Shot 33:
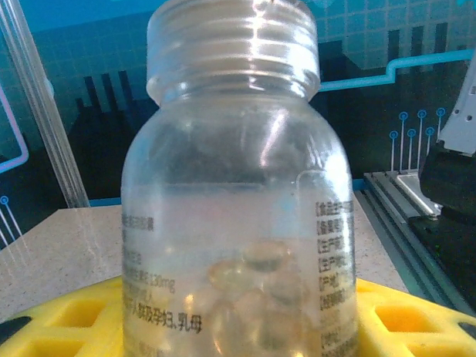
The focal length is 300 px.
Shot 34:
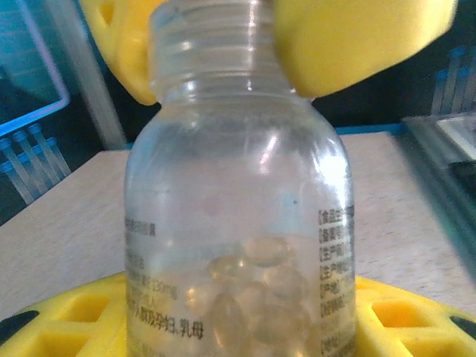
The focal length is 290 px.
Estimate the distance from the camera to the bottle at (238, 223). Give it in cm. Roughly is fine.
5
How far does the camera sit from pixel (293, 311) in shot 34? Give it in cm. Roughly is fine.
5
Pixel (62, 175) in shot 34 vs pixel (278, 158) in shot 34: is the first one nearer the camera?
No
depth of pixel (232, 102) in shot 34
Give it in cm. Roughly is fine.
6
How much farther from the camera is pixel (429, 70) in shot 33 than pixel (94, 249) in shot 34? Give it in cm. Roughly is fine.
16
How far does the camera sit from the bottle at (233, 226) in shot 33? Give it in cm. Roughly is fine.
5
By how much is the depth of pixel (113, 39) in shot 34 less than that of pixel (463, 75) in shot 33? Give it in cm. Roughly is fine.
52
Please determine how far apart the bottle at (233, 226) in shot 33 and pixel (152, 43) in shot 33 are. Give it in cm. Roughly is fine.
4
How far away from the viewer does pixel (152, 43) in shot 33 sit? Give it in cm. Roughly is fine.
6
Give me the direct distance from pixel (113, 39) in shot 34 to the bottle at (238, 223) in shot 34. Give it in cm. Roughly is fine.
5
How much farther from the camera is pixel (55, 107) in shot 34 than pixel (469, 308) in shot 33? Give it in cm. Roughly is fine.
33
